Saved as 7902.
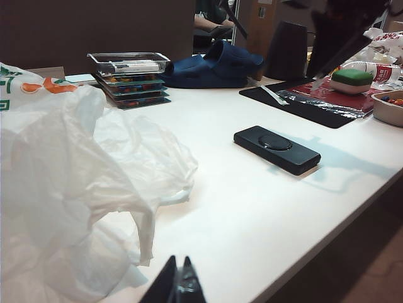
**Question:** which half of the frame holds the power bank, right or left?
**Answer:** Right

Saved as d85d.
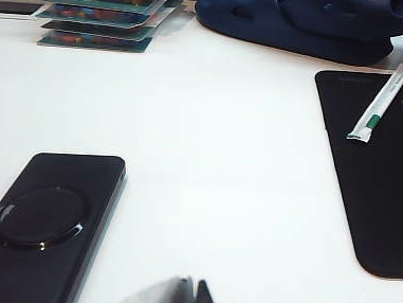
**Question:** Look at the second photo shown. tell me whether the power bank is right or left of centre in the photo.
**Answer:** Left

